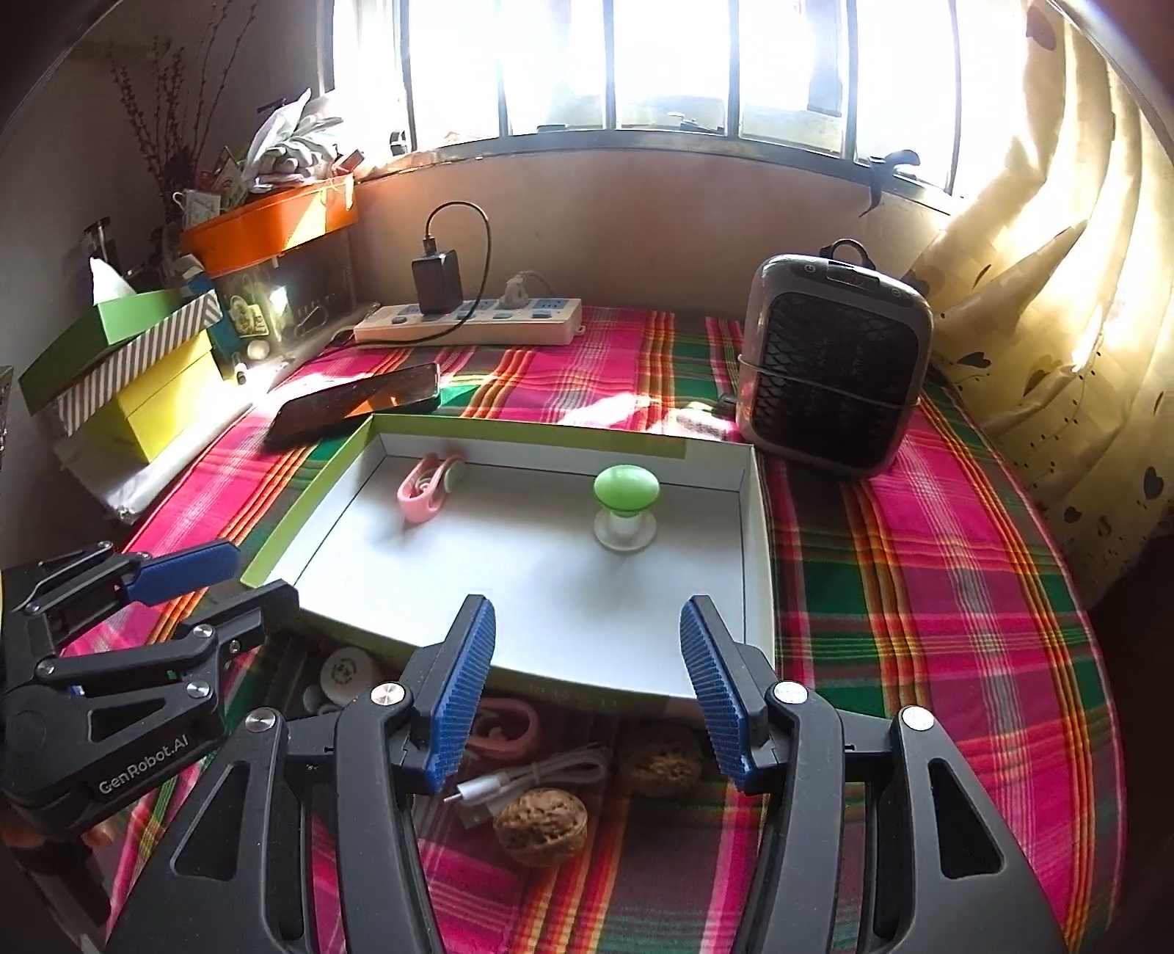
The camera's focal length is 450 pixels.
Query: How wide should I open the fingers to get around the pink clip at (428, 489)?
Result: Measured across, the pink clip at (428, 489) comes to 2.7 centimeters.
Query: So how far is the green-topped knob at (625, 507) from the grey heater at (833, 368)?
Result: Measured point to point, the green-topped knob at (625, 507) and the grey heater at (833, 368) are 14.6 centimeters apart.
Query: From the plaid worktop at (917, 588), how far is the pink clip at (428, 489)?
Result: The straight-line distance between the plaid worktop at (917, 588) and the pink clip at (428, 489) is 28.1 centimeters.
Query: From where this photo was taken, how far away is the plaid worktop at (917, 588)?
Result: The plaid worktop at (917, 588) is at a depth of 19.9 centimeters.
